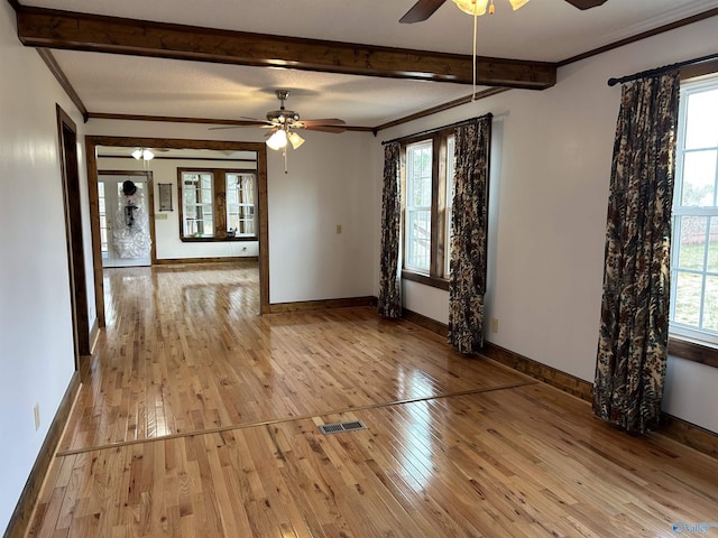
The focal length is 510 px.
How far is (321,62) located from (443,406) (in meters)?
2.54

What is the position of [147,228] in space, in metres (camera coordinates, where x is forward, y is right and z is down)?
(11.78, -4.85, -0.94)

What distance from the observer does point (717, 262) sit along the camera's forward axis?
2967 mm

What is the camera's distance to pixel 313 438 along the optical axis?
3234 millimetres

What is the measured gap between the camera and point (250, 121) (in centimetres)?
627

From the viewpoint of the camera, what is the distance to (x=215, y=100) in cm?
511

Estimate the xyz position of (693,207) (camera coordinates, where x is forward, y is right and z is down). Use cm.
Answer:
(308, 201, -37)

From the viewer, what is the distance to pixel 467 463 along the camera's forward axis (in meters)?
2.92

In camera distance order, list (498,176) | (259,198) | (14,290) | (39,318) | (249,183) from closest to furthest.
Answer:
1. (14,290)
2. (39,318)
3. (498,176)
4. (259,198)
5. (249,183)

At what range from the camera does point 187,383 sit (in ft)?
13.9

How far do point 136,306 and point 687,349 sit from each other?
22.0ft

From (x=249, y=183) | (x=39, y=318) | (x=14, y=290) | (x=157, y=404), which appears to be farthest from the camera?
(x=249, y=183)

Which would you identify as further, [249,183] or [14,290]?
[249,183]

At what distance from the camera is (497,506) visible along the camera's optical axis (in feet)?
8.21

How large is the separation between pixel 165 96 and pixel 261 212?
2.09 meters

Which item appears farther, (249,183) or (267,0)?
(249,183)

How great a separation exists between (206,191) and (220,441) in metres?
9.95

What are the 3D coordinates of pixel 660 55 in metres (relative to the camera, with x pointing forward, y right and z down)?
(3.15, 1.85, -1.31)

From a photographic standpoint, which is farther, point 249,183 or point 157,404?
point 249,183

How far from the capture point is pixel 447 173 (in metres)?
5.61

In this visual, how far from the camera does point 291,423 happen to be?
11.4 feet

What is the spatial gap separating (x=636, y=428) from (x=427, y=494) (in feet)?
5.01

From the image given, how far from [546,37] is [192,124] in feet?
14.9
